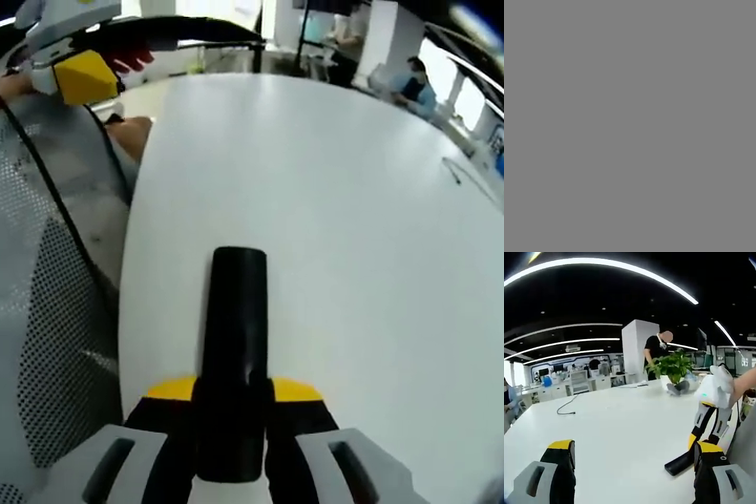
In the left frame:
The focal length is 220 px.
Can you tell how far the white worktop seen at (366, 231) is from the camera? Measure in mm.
195 millimeters
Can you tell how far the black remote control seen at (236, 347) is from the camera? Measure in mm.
108 millimeters
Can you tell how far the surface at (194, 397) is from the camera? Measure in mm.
76 millimeters
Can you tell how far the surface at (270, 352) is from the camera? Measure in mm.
130 millimeters
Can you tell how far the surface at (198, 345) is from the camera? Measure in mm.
128 millimeters
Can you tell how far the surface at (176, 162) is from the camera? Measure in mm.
220 millimeters
